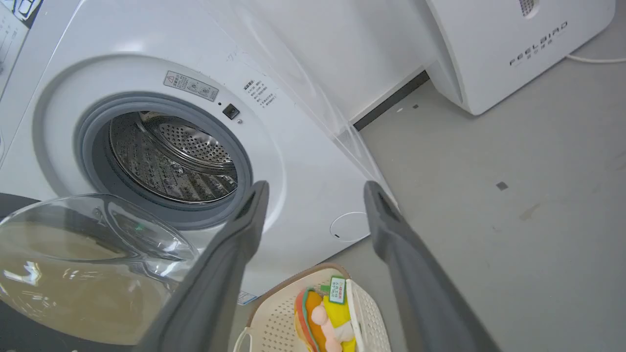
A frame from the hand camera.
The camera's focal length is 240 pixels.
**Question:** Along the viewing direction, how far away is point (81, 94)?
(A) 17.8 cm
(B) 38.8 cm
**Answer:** B

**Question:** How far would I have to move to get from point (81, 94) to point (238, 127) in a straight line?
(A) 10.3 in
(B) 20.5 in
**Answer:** A

